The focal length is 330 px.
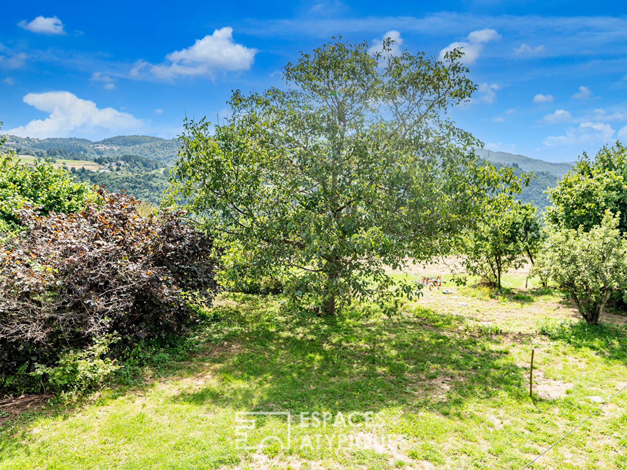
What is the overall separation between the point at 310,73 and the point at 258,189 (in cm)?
486

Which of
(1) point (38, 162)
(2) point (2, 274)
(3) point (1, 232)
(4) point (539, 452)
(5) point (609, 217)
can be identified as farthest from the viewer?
(1) point (38, 162)

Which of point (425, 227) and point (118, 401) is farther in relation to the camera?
point (425, 227)

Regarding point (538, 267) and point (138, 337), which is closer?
point (138, 337)

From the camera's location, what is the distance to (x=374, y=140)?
10.6 meters

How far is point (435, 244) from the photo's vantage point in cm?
1222

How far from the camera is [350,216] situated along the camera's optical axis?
32.5ft

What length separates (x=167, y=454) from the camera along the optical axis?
5.64 meters

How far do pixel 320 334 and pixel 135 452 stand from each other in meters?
6.83

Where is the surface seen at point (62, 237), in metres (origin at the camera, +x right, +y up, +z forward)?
(-6.06, -0.06, 8.20)

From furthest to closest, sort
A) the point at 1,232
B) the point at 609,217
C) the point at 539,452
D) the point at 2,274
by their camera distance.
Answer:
the point at 609,217 > the point at 1,232 > the point at 2,274 > the point at 539,452

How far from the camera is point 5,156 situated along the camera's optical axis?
756 inches

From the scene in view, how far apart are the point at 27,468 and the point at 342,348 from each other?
755cm

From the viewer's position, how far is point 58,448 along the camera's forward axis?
5771mm

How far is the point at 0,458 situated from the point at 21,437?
21.8 inches

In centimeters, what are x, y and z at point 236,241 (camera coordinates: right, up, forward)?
(-281, -24, 1219)

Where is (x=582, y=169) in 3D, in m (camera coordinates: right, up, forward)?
(15.21, 3.71, 18.39)

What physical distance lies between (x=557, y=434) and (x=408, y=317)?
793 centimetres

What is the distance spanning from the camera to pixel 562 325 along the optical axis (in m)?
11.9

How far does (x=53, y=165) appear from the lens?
19.3 meters

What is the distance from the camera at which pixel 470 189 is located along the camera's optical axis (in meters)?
10.4

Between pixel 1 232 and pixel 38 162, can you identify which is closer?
pixel 1 232

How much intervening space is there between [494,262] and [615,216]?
6.16 metres
